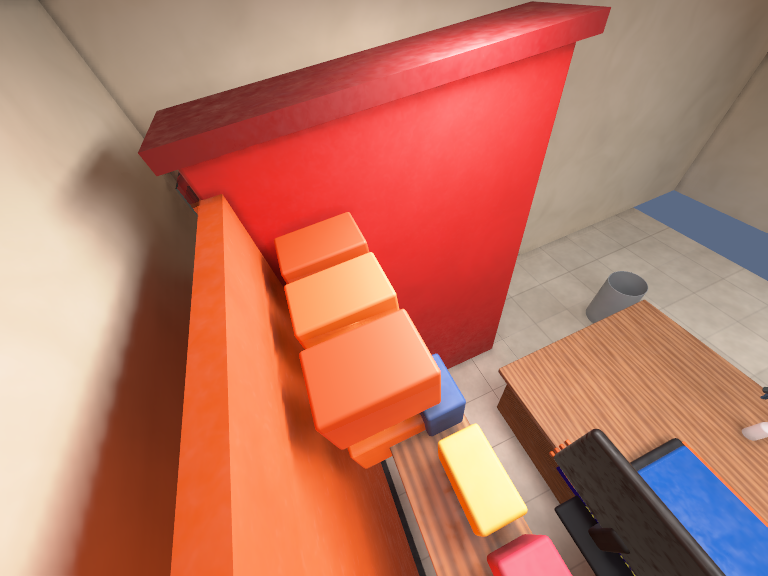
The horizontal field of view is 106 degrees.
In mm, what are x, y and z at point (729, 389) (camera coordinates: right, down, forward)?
(2107, 619, 1775)

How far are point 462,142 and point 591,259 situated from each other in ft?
10.369

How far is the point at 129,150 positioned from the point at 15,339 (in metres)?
1.148

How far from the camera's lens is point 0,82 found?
83.5cm

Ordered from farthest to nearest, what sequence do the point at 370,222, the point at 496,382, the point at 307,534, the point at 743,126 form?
the point at 743,126 > the point at 496,382 > the point at 370,222 > the point at 307,534

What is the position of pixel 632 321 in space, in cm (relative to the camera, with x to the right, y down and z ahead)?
(182.8, 24.6, 214.1)

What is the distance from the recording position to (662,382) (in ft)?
6.087

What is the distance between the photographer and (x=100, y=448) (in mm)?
699

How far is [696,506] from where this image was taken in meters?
1.410

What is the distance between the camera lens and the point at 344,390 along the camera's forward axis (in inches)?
27.46

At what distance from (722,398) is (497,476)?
203.4 centimetres

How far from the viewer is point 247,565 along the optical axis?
1.286ft

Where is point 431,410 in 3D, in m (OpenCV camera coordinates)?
(0.137, 0.353, 0.838)

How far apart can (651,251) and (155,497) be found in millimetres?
4722

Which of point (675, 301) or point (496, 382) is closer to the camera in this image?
point (496, 382)

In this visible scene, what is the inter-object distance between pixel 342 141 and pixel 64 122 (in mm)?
978

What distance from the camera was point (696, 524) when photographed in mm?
1371

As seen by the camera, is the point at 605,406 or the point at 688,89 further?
the point at 688,89

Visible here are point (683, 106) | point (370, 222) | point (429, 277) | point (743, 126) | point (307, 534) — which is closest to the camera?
point (307, 534)

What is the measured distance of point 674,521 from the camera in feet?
3.100

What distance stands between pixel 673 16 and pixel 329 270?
338.1 cm

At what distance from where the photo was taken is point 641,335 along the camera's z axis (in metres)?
2.066

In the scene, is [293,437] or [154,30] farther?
[154,30]
